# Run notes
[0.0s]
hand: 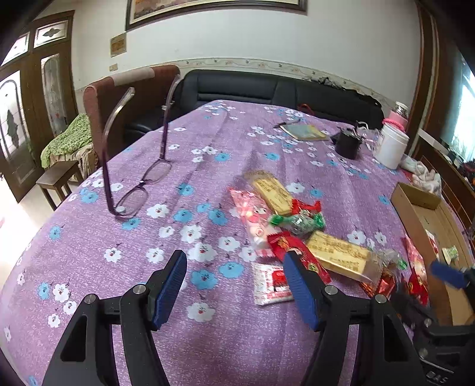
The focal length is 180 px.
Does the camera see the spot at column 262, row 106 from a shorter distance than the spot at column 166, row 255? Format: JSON {"value": false}
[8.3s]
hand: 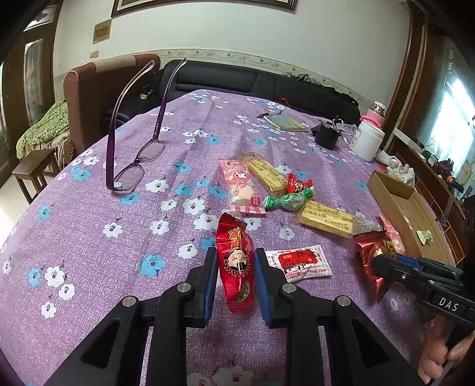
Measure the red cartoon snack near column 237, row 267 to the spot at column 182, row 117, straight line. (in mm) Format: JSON {"value_mm": 356}
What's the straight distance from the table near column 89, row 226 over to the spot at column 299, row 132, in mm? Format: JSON {"value_mm": 490}
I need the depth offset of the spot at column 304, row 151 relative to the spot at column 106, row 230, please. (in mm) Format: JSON {"value_mm": 193}
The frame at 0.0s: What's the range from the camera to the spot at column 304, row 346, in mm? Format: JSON {"value_mm": 106}
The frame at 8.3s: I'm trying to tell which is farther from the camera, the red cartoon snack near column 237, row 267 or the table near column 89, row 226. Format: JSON {"value": "table"}
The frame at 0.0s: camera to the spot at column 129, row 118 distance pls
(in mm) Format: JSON {"value_mm": 1076}
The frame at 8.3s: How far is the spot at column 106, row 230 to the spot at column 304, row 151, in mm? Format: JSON {"value_mm": 355}
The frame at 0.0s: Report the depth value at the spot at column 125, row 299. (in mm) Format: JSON {"value_mm": 63}
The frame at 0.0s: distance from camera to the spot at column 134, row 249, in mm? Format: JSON {"value_mm": 162}
